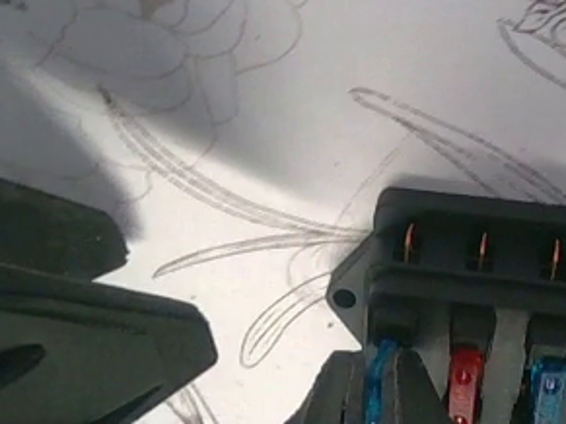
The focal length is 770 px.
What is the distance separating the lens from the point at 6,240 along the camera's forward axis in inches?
6.82

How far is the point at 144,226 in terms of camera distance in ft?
0.628

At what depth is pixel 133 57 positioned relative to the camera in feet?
0.558

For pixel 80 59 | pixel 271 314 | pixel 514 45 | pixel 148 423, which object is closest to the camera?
pixel 514 45

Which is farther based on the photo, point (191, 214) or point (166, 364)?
point (191, 214)

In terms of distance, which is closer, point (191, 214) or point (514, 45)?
point (514, 45)

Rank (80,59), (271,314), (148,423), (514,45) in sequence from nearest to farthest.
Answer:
1. (514,45)
2. (80,59)
3. (271,314)
4. (148,423)

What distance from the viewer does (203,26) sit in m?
0.163

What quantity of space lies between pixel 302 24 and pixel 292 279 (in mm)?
62

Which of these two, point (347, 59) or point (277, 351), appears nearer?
point (347, 59)

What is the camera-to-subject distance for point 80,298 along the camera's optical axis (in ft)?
0.435

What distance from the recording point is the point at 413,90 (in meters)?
0.157

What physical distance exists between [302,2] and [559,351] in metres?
0.084

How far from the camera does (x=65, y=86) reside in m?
0.178

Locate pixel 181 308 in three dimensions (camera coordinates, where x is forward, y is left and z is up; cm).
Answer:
(14.8, 1.9, -1.9)

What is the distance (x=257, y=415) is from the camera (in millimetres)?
214

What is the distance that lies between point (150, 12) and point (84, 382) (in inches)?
2.98

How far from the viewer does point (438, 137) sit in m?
0.160

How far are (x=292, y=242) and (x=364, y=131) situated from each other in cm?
3.4

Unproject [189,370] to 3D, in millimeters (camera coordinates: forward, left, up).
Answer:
(151, 18, -31)

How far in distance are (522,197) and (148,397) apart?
0.087 meters

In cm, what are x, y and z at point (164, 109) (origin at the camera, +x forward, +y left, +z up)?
(17.5, 2.5, 2.2)

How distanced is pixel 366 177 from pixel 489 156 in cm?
2.7
